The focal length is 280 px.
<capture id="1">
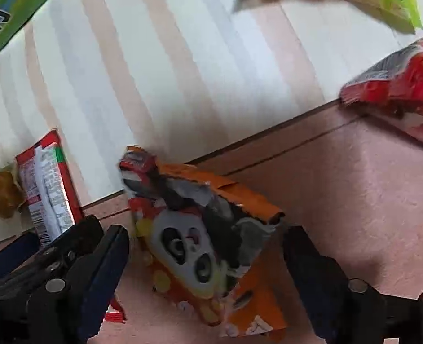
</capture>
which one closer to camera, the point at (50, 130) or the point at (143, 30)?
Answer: point at (143, 30)
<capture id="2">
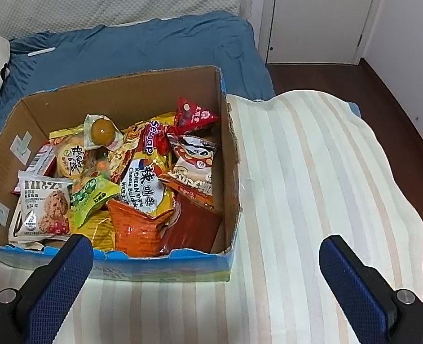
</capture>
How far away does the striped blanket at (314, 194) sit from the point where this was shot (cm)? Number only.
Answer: 36.9
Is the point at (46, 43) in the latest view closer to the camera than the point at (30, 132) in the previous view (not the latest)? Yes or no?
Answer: No
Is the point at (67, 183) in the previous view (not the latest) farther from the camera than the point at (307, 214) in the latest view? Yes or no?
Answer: No
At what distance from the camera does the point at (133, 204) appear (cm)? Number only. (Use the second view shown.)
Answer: 35.6
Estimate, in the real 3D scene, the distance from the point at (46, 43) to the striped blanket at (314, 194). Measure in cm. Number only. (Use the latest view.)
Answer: 155.6
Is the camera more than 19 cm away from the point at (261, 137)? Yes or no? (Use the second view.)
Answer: Yes
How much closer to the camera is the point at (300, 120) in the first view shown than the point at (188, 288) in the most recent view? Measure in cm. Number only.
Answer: 18.2
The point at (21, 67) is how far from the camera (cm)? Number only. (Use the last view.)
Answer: 111.2
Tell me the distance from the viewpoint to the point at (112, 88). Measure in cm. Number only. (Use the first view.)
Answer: 14.3
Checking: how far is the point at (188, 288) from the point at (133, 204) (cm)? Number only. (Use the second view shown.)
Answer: 13.4
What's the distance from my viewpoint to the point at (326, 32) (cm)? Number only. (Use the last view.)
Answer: 186.3
